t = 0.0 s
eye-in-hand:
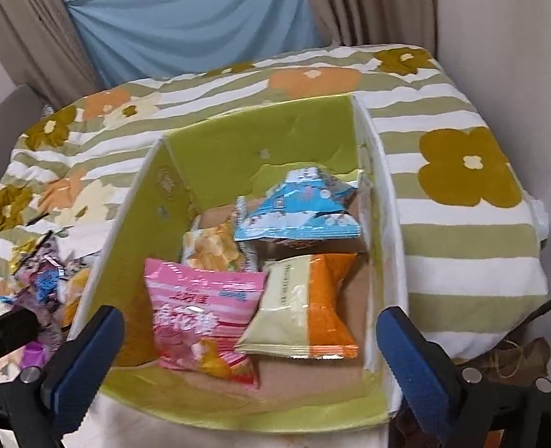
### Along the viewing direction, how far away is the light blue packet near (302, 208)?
28.5 centimeters

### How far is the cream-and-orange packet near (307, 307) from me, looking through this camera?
23.5 centimeters

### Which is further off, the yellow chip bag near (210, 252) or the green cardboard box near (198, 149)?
the green cardboard box

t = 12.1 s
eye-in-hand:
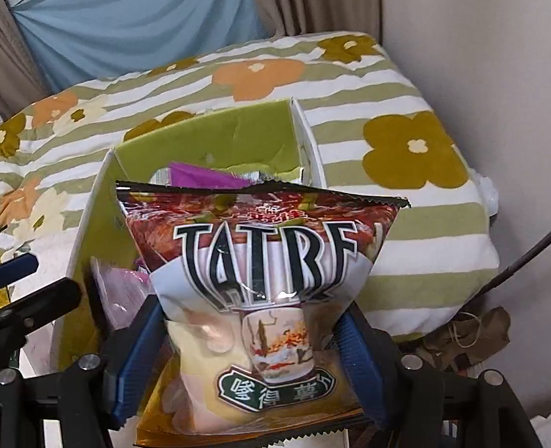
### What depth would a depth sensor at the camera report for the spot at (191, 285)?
8.5 centimeters

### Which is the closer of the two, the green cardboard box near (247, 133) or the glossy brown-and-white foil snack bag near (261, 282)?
the glossy brown-and-white foil snack bag

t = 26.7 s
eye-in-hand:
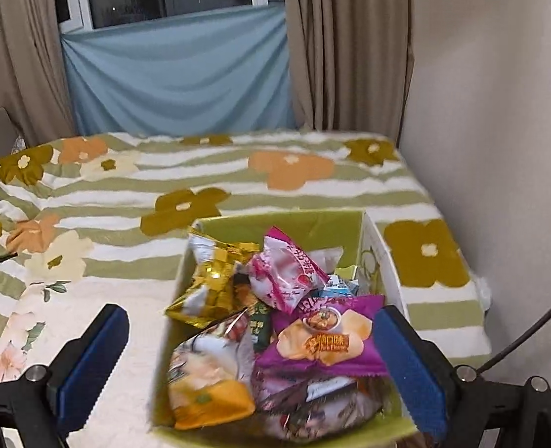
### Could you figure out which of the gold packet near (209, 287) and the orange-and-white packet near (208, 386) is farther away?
the gold packet

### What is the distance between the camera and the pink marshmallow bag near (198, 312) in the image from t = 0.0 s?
24.6 centimeters

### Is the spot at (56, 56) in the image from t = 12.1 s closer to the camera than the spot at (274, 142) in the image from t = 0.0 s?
no

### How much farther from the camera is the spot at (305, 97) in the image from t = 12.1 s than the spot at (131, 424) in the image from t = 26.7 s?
52.2 centimeters

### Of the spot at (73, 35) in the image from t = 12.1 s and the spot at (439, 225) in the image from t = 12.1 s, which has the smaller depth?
the spot at (439, 225) in the image from t = 12.1 s

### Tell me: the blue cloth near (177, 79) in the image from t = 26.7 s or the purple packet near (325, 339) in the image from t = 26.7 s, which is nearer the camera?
the purple packet

